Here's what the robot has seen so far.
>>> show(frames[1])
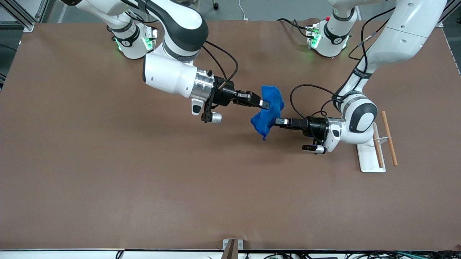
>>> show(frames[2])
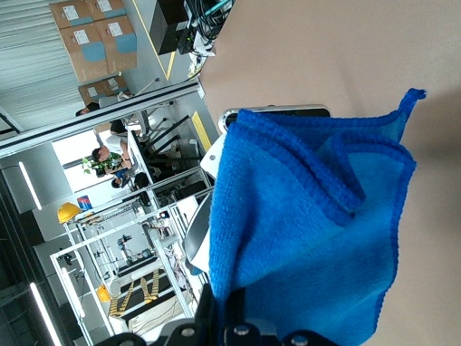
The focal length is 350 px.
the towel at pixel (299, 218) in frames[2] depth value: 15 centimeters
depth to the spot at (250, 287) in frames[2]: 16 centimeters
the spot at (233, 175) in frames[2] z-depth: 15 centimeters
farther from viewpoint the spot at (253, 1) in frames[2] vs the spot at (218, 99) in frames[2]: the spot at (218, 99) in frames[2]
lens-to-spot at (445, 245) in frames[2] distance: 51 centimeters
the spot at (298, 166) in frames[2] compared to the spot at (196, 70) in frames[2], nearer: the spot at (298, 166) in frames[2]
